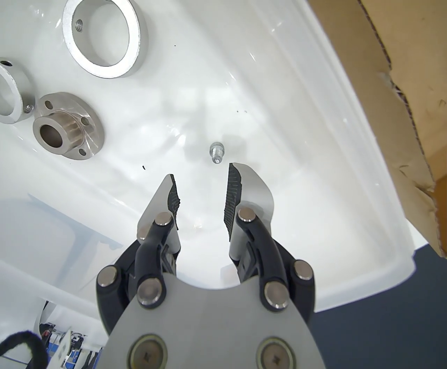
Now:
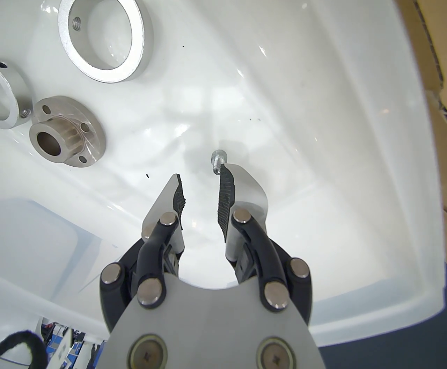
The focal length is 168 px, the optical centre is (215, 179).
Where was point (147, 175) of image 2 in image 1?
[143, 167]
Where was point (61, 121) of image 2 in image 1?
[63, 115]
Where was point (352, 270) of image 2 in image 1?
[345, 261]
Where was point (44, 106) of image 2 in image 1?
[46, 101]
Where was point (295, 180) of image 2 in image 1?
[285, 171]
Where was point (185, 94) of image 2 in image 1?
[179, 89]
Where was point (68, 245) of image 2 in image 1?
[68, 242]
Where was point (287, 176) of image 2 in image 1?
[277, 167]
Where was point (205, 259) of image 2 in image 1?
[202, 253]
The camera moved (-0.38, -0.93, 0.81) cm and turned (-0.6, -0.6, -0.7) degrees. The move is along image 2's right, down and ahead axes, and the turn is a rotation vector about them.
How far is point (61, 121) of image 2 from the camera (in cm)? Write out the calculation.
Same point in image 1: (63, 115)
Lens distortion: too large to triangulate
Estimated depth: about 11.1 cm
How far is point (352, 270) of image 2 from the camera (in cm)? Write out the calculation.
Same point in image 1: (345, 261)
Lens distortion: too large to triangulate
Estimated depth: about 22.0 cm
